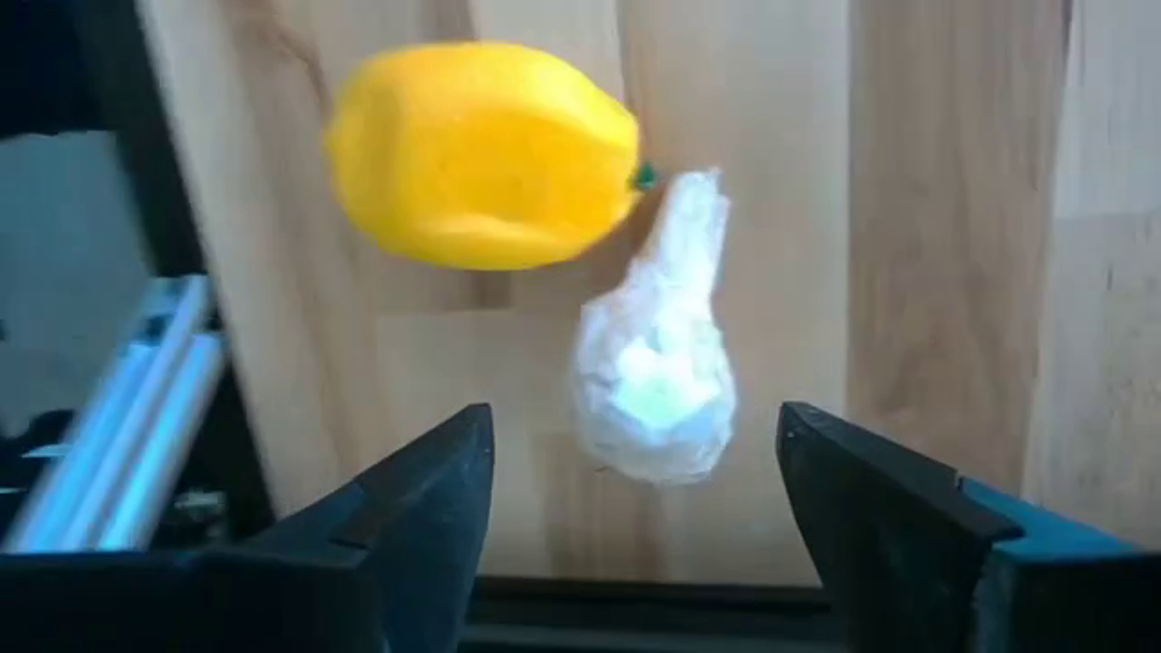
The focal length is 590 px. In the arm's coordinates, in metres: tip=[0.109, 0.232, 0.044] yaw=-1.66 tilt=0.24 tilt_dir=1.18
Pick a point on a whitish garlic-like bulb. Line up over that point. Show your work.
Whitish garlic-like bulb: pixel (657, 345)
Going straight down, the gripper lands at: (656, 405)
Gap right in the image ≈ -0.001 m
Gap up in the image ≈ 0.011 m
Image right, in the arm's axes = (cos(yaw), sin(yaw)) = (cos(-1.66), sin(-1.66)) = (-0.089, -0.996)
Image up, in the arm's axes = (-sin(yaw), cos(yaw)) = (0.996, -0.089)
Move = gap right × image right + gap up × image up = -0.001 × (-0.089, -0.996) + 0.011 × (0.996, -0.089) = (0.011, 0.000) m
Target = tip + move = (0.109, 0.232) + (0.011, 0.000) = (0.120, 0.232) m
Length of the move = √(0.011² + 0.000²) = 0.011 m
Lined up before the move (within 0.02 m)? 0.011 < 0.02, so yes
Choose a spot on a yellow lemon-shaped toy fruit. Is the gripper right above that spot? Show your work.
Yellow lemon-shaped toy fruit: pixel (483, 155)
Going straight down, the gripper lands at: (656, 405)
Gap right in the image ≈ -0.032 m
Gap up in the image ≈ 0.048 m
Image right, in the arm's axes = (cos(yaw), sin(yaw)) = (cos(-1.66), sin(-1.66)) = (-0.089, -0.996)
Image up, in the arm's axes = (-sin(yaw), cos(yaw)) = (0.996, -0.089)
Move = gap right × image right + gap up × image up = -0.032 × (-0.089, -0.996) + 0.048 × (0.996, -0.089) = (0.051, 0.028) m
Target = tip + move = (0.109, 0.232) + (0.051, 0.028) = (0.160, 0.260) m
Length of the move = √(0.051² + 0.028²) = 0.058 m
Lined up (within 0.02 m)? 0.058 ≥ 0.02, so no
